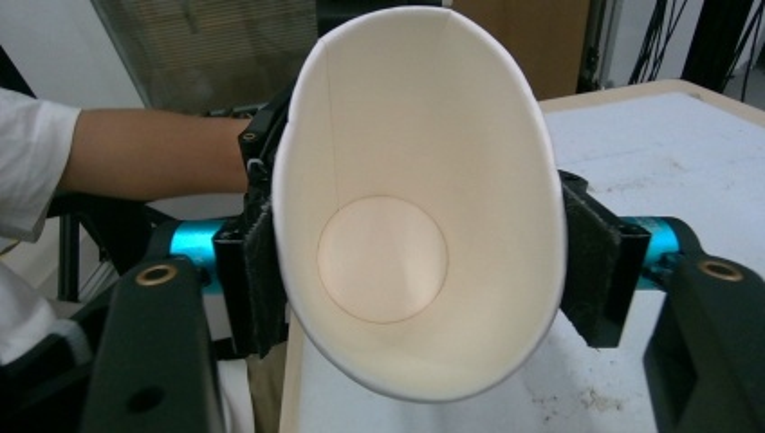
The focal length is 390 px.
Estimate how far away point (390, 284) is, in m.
0.143
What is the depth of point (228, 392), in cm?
35.0
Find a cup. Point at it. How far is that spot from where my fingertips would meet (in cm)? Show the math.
Where the fingertips would meet: at (413, 239), depth ≈ 11.2 cm
Cup: at (415, 224), depth ≈ 15.4 cm
Forward = object depth − fingertip depth = 15.4 − 11.2 = 4.2 cm
Right of the fingertips ≈ 0.4 cm
Down from the fingertips ≈ -0.3 cm
Straight-line distance = √(forward² + right² + down²) = √(4.2² + 0.4² + (-0.3)²) = 4.2 cm
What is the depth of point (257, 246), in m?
0.080
